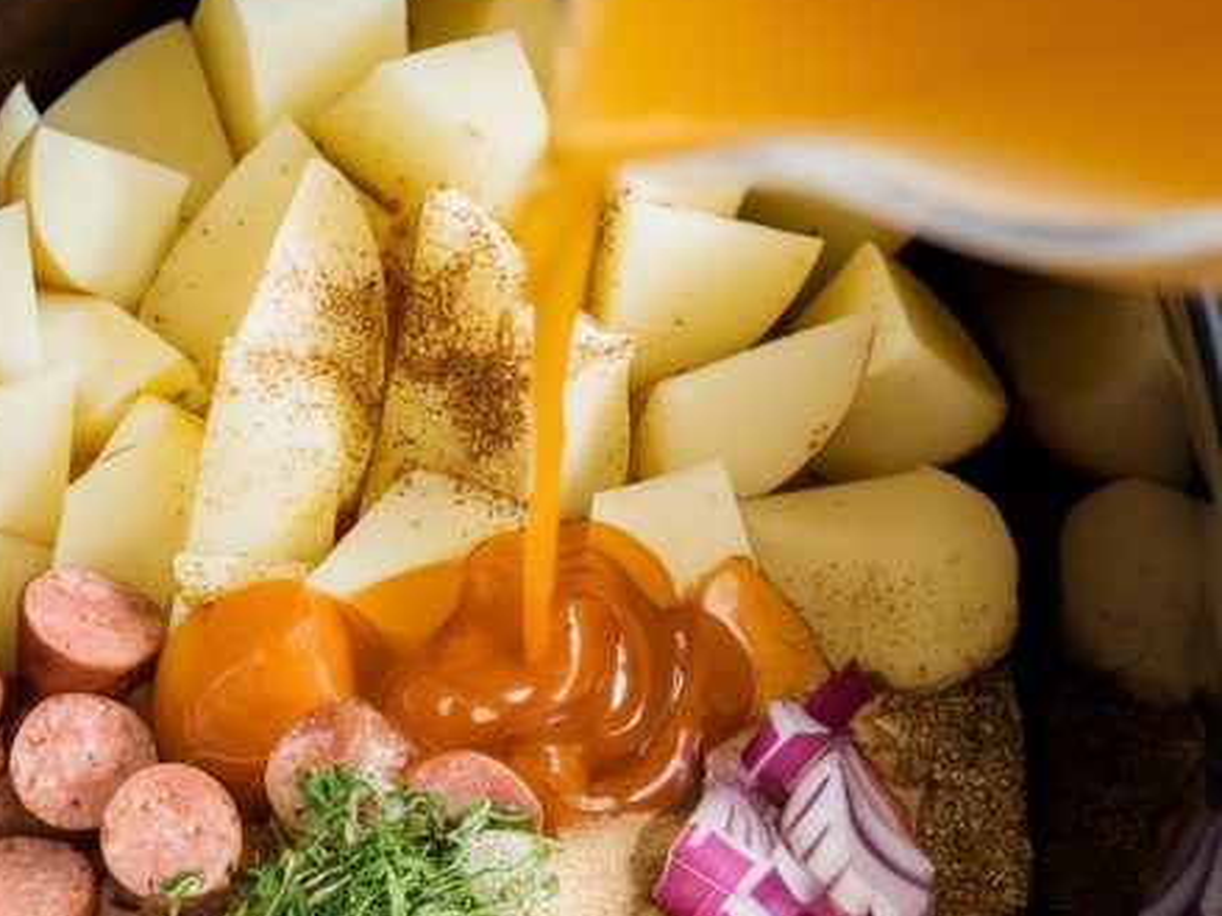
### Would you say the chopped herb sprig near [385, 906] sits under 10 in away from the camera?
no

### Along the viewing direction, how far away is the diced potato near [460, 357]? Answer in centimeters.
67.0 cm

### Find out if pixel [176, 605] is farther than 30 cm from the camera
yes

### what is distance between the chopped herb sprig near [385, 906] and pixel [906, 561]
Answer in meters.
0.110 m

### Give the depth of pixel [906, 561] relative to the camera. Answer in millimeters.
664 mm

